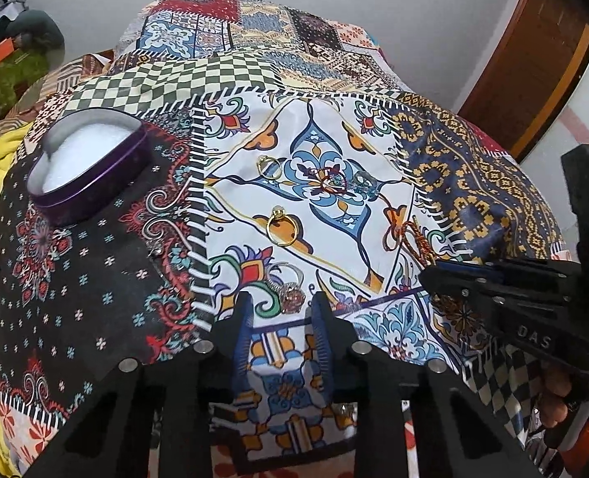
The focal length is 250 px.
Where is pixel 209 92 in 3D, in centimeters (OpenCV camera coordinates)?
(-7.8, -13.8, 19.8)

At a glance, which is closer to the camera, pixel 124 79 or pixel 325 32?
pixel 124 79

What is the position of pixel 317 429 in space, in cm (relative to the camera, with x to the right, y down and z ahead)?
(1.1, 8.7, 9.2)

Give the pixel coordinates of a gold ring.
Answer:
(282,228)

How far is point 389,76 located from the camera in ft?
1.77

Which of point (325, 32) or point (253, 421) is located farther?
point (325, 32)

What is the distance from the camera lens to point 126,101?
19.0 centimetres

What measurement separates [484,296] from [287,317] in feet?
0.35

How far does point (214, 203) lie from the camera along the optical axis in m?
0.15

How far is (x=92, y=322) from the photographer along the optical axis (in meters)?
0.09

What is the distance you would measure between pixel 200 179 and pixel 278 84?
0.14 meters

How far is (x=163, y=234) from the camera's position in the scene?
0.14 metres

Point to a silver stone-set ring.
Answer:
(287, 290)

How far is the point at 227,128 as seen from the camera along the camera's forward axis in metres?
0.20

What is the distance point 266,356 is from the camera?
11.2 centimetres

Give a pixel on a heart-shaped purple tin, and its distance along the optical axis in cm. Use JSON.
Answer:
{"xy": [90, 172], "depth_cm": 11.5}

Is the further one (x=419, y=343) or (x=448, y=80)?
(x=448, y=80)

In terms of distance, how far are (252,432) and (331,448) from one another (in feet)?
0.12

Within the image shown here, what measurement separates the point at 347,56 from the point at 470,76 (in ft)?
6.27

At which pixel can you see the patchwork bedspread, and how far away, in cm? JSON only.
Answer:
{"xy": [88, 283], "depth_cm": 10.4}

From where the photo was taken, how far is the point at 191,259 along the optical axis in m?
0.13
